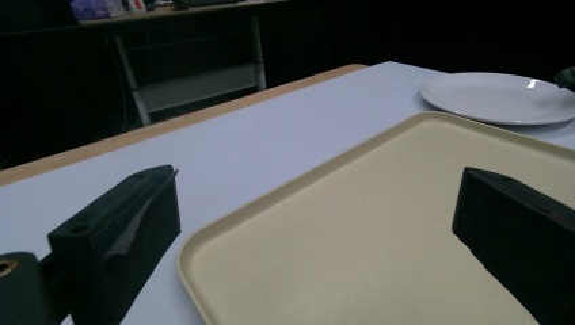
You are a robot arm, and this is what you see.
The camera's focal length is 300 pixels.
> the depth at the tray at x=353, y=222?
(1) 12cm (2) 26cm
2
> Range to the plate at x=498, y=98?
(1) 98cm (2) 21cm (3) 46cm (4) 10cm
3
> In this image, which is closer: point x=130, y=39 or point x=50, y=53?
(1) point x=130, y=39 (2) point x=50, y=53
2
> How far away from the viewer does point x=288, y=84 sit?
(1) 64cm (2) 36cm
1
